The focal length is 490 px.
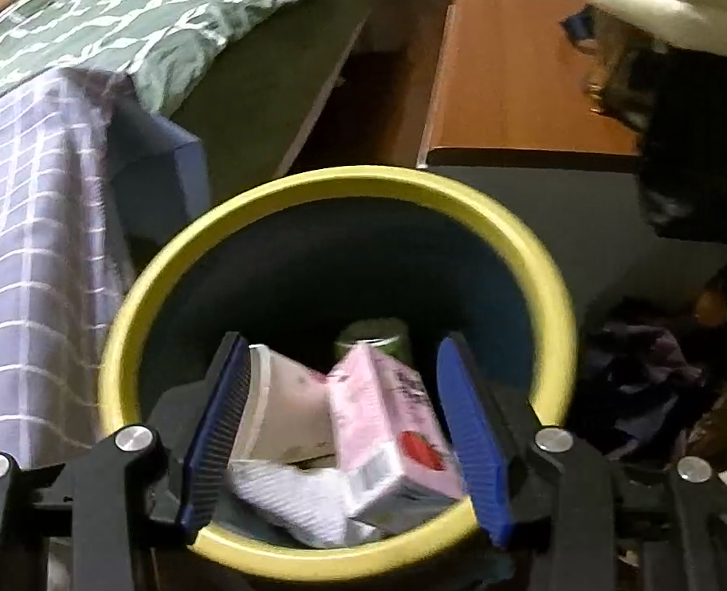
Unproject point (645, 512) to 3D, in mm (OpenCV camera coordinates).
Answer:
(47, 38, 67)

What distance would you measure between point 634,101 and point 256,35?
831 millimetres

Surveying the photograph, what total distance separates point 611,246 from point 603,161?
11.9 cm

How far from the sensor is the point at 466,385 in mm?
105

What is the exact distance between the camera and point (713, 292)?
339mm

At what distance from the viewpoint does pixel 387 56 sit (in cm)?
190.3

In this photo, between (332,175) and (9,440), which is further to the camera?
(332,175)

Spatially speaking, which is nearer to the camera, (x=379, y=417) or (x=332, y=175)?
(x=379, y=417)

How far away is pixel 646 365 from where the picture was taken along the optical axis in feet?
1.882

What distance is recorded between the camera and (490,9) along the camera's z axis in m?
0.718

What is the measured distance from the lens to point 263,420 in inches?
10.55

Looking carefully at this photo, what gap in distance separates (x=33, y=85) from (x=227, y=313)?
11.60 inches

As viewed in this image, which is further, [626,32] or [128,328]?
[626,32]

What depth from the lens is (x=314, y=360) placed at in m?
0.368

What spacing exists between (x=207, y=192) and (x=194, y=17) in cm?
56.1

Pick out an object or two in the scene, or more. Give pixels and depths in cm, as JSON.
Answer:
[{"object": "bin", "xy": [294, 275], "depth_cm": 33.0}, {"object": "pink carton", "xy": [387, 422], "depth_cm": 25.2}, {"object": "paper cup", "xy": [292, 398], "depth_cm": 28.1}]

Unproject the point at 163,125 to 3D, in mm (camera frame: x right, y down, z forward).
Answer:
(-209, -173, 460)

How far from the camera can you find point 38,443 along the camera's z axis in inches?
6.56
